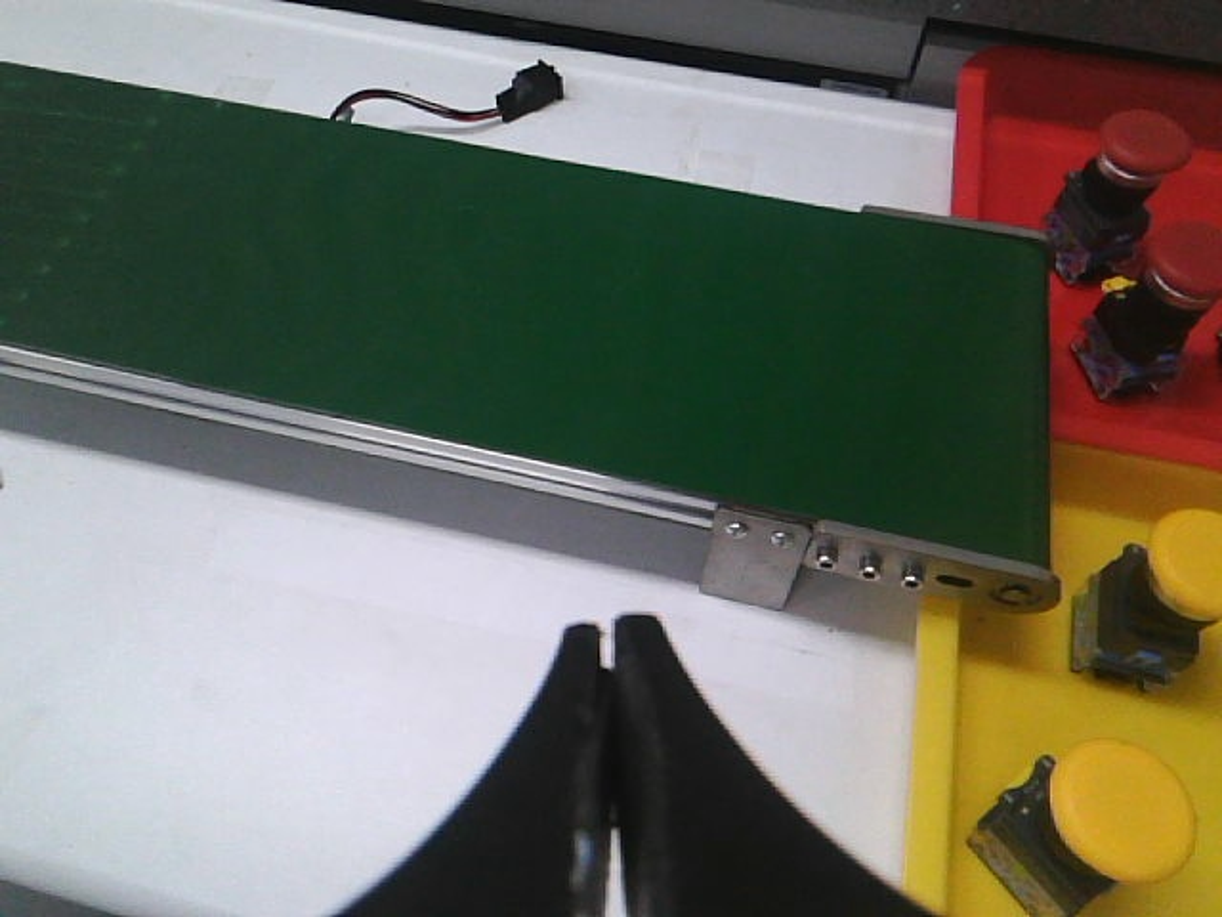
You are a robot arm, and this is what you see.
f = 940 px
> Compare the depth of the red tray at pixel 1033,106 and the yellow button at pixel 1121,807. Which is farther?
The red tray
